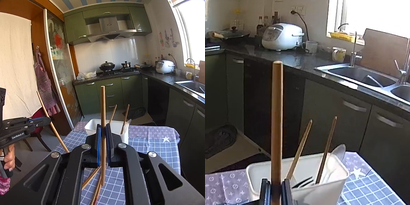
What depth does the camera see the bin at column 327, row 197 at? approximately 11.6 inches
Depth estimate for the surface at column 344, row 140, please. approximately 42.3 inches
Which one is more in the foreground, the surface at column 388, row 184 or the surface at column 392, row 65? the surface at column 388, row 184
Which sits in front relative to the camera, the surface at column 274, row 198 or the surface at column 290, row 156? the surface at column 274, row 198
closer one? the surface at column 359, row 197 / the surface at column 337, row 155 the surface at column 337, row 155
